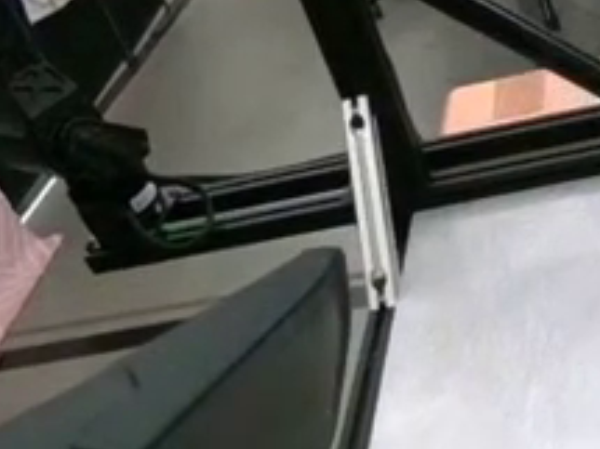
Q1. Report the depth value at point (595, 149). Measure in cm. A rough figure will do.
A1. 67

Q2. Range to point (280, 297)? Measure in cm. A rough figure will do.
A2. 10

Q3. How far from the camera would you say point (213, 73) is? Measure in cm. A rough figure will do.
A3. 354

Q4. depth from camera for point (104, 68)
Measure in cm. A rough figure will do.
A4. 370

Q5. How far away from the viewer does point (213, 37) sit? Measure in cm. A rough figure will do.
A5. 387

